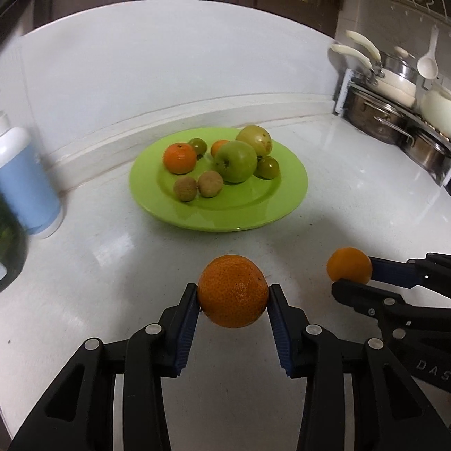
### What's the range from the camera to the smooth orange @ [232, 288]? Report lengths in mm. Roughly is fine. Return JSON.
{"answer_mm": 100}

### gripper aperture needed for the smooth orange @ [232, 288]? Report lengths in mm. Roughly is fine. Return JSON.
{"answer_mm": 38}

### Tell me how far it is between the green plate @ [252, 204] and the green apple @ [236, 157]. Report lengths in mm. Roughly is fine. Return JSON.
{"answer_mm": 55}

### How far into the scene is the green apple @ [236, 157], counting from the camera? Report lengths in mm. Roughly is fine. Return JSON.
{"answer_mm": 221}

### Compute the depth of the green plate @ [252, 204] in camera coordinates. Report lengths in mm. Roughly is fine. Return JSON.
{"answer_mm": 224}

